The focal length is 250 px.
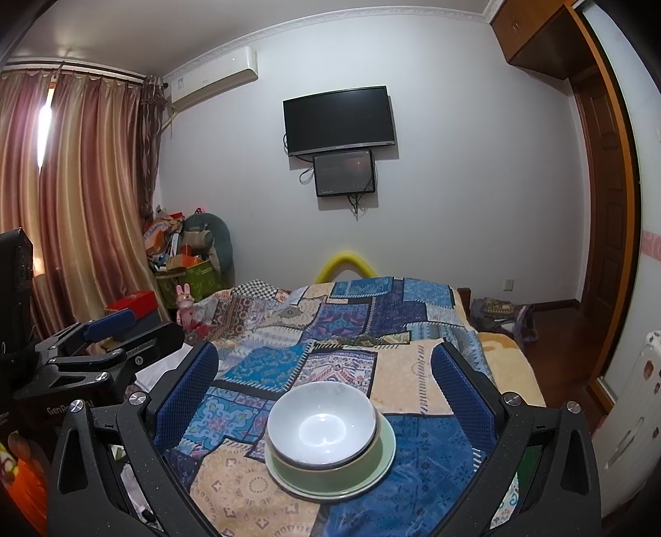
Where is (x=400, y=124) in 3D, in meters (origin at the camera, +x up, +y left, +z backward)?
(1.028, -0.525, -1.473)

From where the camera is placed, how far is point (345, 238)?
1804 mm

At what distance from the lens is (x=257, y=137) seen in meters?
1.71

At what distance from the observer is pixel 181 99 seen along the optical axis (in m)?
1.62

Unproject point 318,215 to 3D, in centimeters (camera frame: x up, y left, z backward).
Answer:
(42.1, 3.8, -179.8)

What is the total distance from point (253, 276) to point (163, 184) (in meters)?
1.30

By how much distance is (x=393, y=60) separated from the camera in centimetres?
130.9

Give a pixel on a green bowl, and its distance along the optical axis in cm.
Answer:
[330,478], 24.0 cm

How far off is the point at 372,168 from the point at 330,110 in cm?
50.5

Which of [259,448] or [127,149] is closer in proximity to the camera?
[259,448]

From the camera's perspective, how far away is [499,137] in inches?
51.73

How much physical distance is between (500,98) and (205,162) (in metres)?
2.42

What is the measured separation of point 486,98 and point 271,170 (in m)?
1.74

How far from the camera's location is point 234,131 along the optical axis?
68.03 inches

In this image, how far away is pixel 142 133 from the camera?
5.246 feet

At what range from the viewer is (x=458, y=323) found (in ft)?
2.39

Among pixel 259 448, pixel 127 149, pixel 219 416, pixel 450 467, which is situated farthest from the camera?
pixel 127 149

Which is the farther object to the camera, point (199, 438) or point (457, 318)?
point (457, 318)
